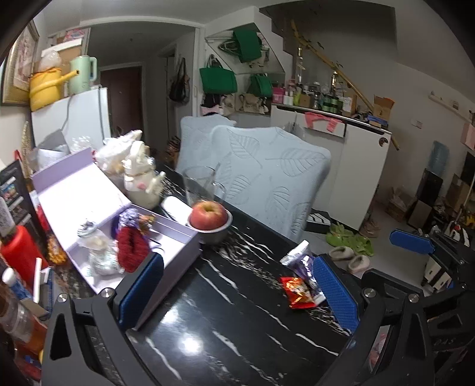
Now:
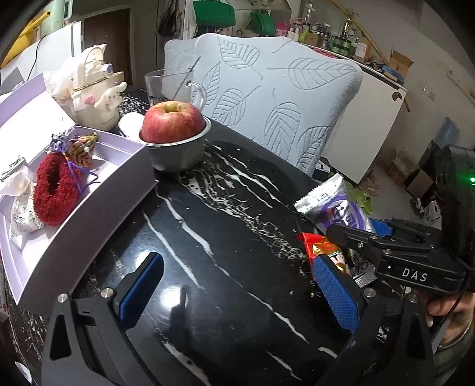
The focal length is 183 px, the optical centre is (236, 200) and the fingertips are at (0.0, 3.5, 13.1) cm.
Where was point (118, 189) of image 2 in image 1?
[183, 256]
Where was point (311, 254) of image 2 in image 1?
[286, 288]
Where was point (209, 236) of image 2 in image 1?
[234, 279]
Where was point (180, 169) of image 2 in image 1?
[214, 243]
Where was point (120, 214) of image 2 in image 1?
[182, 269]
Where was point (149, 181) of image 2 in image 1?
[197, 250]
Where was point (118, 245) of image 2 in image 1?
[182, 285]
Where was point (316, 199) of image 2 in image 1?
[292, 257]
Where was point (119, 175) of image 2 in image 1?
[184, 249]
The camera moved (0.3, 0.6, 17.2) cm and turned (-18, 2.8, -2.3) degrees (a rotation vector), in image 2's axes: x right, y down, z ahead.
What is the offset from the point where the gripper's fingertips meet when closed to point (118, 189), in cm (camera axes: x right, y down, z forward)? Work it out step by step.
Same point in image 1: (183, 256)
Lens distortion: too large to triangulate
Estimated depth: about 15.6 cm
Right of the camera: about -11.9 cm
Down from the camera: about -1.2 cm
From the fingertips = (right, down, depth) - fingertips = (-11.9, -1.2, 15.6) - (0.0, 3.5, 13.1) = (-11.9, -4.7, 2.5) cm
Between the fingers? no
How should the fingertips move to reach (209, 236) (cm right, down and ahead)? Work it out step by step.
Same point in image 1: (234, 279)
Lens distortion: too large to triangulate
Estimated depth: about 17.7 cm
Right of the camera = (x - centre x) * depth / focal length = (209 - 236) * 17.7 / 183 = -2.6 cm
Down from the camera = (y - centre y) * depth / focal length = (236 - 200) * 17.7 / 183 = 3.5 cm
From the fingertips = (right, down, depth) - fingertips = (-2.6, 3.5, 17.7) - (0.0, 3.5, 13.1) = (-2.6, 0.0, 4.6) cm
Between the fingers? no
